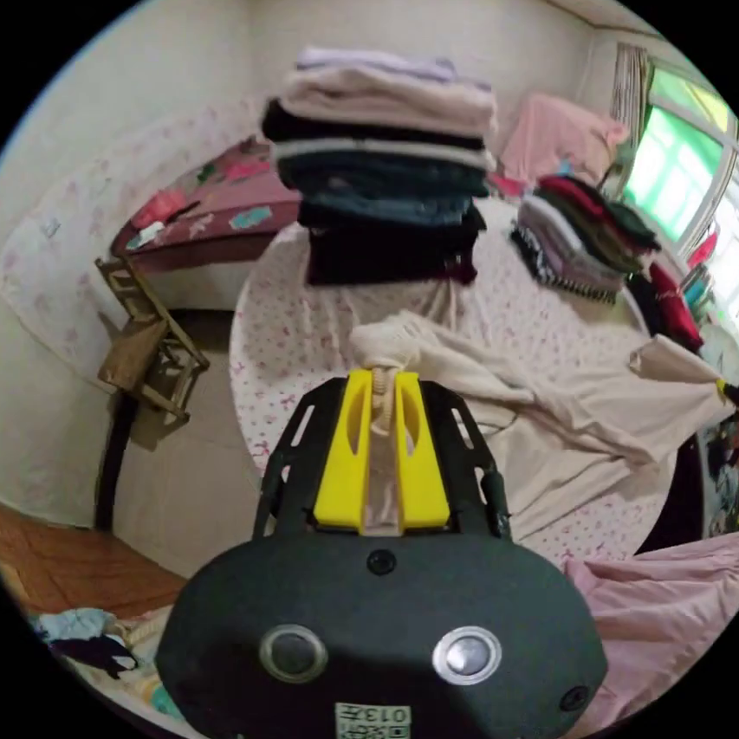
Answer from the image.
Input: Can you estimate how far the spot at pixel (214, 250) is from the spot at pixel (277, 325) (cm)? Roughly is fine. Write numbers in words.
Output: Eighty-six centimetres.
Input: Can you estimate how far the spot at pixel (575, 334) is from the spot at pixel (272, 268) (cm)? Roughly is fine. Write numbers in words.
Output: Eighty-three centimetres.
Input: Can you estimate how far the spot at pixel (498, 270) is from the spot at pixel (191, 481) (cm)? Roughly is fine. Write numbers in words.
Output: One hundred seventy-three centimetres.
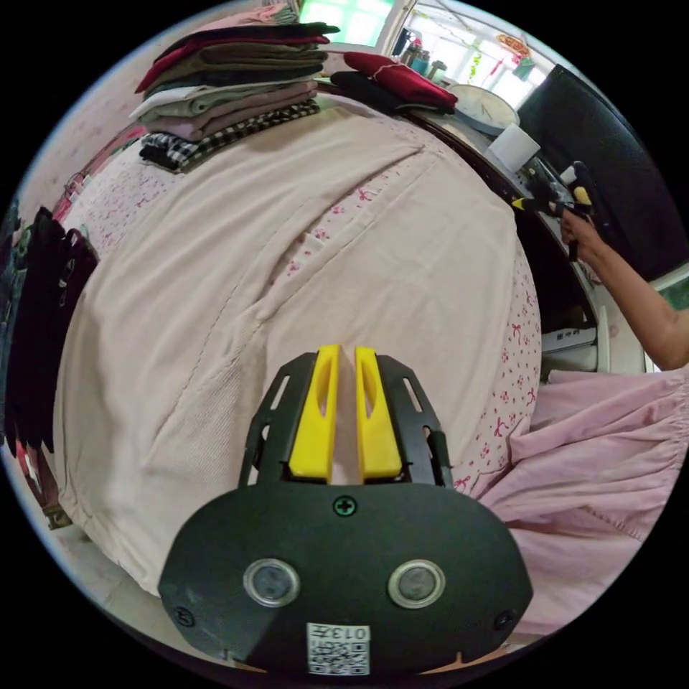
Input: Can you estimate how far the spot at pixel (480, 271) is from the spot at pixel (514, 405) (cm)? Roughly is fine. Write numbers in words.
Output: Twenty-three centimetres.
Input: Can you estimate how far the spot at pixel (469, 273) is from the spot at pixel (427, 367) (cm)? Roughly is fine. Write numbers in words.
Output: Seventeen centimetres.
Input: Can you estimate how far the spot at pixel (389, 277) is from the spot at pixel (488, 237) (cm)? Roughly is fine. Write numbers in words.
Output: Twenty-seven centimetres.
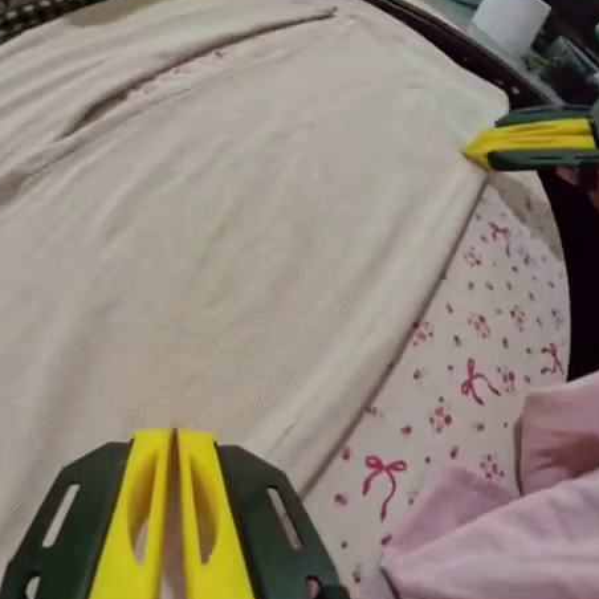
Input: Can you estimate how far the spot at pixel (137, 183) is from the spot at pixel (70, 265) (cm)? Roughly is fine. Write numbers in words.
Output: Nine centimetres.
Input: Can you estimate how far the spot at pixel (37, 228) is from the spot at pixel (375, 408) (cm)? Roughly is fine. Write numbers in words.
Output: Twenty-six centimetres.
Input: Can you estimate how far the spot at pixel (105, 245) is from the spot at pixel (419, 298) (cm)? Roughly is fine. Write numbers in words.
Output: Twenty-two centimetres.
